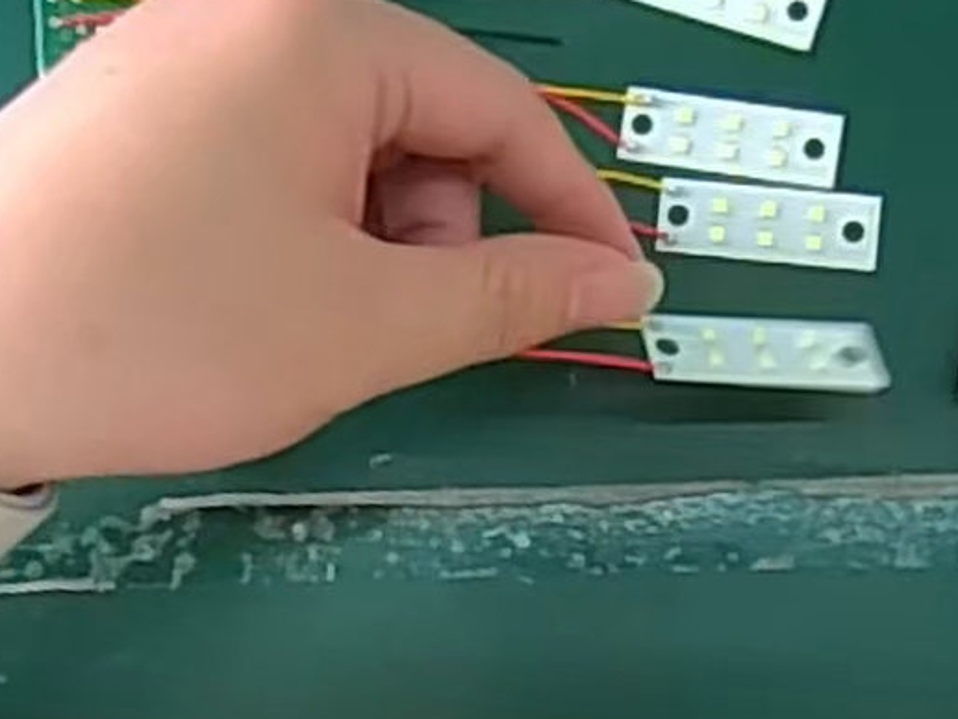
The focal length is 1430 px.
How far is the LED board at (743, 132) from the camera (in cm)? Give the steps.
Opposite edges: (617, 124), (841, 152)
Physical size ≈ 4.8 cm
Size in the image = sqrt((841 - 617)^2 + (152 - 124)^2) = 226 px
Distance from the camera = focal length * physical size / size in the image = 1430 * 4.8 / 226 = 30.4 cm
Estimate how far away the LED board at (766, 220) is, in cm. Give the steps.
Opposite edges: (653, 215), (880, 235)
Physical size ≈ 4.8 cm
Size in the image = sqrt((880 - 653)^2 + (235 - 215)^2) = 228 px
Distance from the camera = focal length * physical size / size in the image = 1430 * 4.8 / 228 = 30.1 cm
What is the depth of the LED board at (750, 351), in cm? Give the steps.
Opposite edges: (643, 348), (883, 359)
Physical size ≈ 4.5 cm
Size in the image = sqrt((883 - 643)^2 + (359 - 348)^2) = 240 px
Distance from the camera = focal length * physical size / size in the image = 1430 * 4.5 / 240 = 26.8 cm
